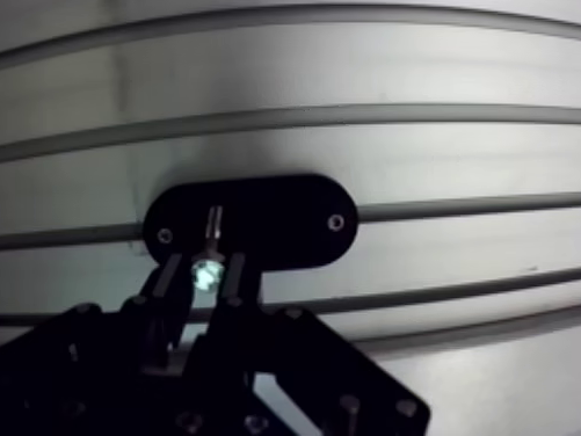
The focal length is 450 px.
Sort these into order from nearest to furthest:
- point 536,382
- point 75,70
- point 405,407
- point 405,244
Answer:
point 405,407
point 75,70
point 405,244
point 536,382

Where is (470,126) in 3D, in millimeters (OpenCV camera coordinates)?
(92, -47, 211)

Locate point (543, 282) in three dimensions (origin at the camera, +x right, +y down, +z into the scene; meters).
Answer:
(0.159, 0.040, 0.245)

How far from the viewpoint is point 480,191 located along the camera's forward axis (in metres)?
0.221

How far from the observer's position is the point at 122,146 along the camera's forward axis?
205 millimetres

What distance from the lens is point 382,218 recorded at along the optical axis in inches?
8.96

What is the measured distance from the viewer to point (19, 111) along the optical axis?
0.640 feet

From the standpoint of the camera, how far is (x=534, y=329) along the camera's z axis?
242mm

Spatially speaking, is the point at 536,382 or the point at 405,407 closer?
the point at 405,407

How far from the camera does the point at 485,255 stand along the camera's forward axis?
0.763ft

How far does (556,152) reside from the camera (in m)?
0.218

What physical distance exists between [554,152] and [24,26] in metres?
0.293

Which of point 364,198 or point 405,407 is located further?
point 364,198

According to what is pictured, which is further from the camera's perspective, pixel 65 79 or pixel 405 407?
pixel 65 79

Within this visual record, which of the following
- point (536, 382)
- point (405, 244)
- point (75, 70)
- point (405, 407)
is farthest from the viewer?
point (536, 382)

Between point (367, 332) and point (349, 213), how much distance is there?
0.076m

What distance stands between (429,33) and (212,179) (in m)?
0.129

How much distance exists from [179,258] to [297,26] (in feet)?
0.386

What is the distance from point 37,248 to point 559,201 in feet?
0.995

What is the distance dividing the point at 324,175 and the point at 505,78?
0.110 m

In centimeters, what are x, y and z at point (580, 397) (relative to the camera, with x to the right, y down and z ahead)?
(21.7, 13.2, 26.0)

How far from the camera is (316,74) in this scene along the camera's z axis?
201 mm

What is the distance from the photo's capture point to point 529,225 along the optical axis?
0.229 m
